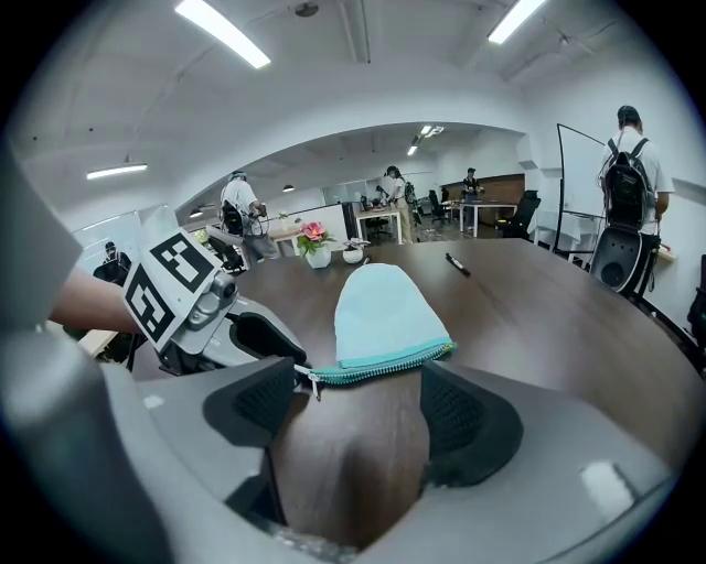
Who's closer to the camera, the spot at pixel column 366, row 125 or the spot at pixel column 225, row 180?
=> Out of the spot at pixel column 366, row 125 and the spot at pixel column 225, row 180, closest to the camera is the spot at pixel column 366, row 125.
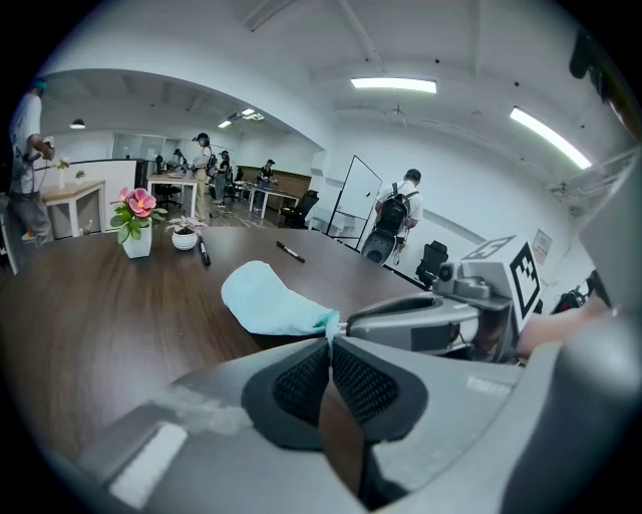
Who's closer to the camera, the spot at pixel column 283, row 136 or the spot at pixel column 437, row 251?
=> Out of the spot at pixel column 283, row 136 and the spot at pixel column 437, row 251, closest to the camera is the spot at pixel column 437, row 251.
